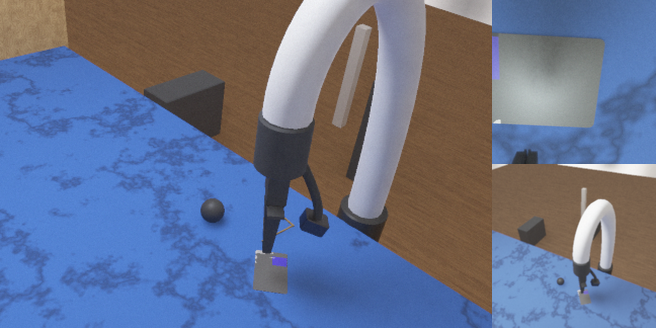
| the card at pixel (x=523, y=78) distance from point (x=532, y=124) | 3.0cm. |
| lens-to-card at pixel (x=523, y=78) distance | 11.5cm. |
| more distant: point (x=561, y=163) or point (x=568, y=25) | Point (x=561, y=163). |
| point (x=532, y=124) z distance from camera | 12.5cm. |
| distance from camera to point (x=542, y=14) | 10.6cm. |
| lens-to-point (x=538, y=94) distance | 11.9cm. |
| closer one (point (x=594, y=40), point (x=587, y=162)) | Point (x=594, y=40). |
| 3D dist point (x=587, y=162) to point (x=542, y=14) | 9.7cm. |
